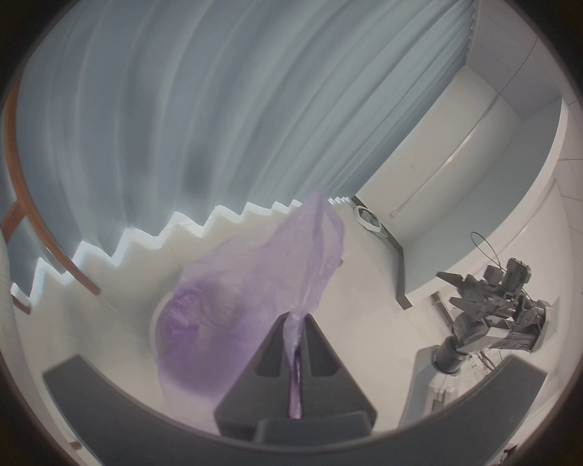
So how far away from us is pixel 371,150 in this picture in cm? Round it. 117
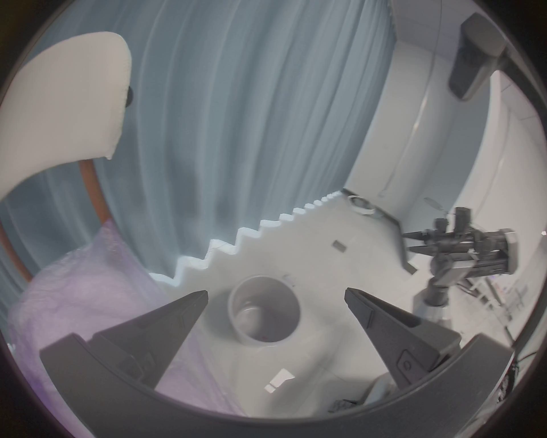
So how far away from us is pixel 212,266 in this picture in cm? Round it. 72
